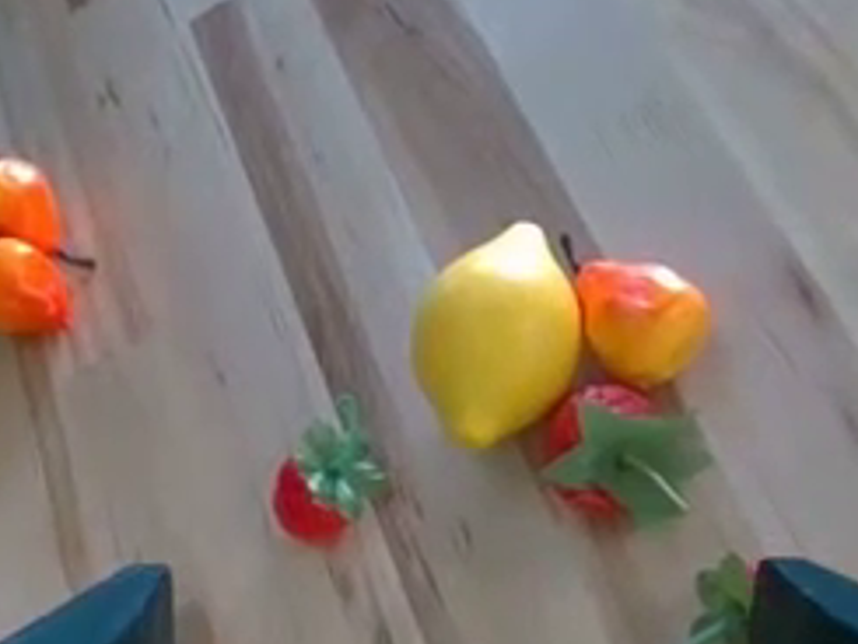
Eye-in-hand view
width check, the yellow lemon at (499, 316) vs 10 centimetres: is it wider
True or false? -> False
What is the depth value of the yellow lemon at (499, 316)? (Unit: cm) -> 28.3 centimetres
